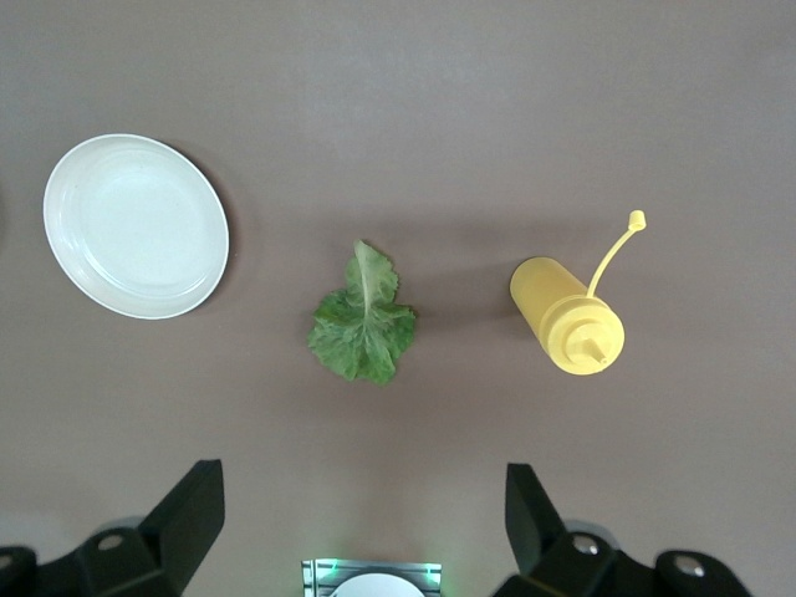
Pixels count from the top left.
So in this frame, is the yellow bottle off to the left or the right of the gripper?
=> right
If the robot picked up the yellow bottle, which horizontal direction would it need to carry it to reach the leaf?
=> left
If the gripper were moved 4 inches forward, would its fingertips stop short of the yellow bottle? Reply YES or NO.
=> YES
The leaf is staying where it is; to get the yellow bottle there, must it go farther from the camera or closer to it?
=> farther
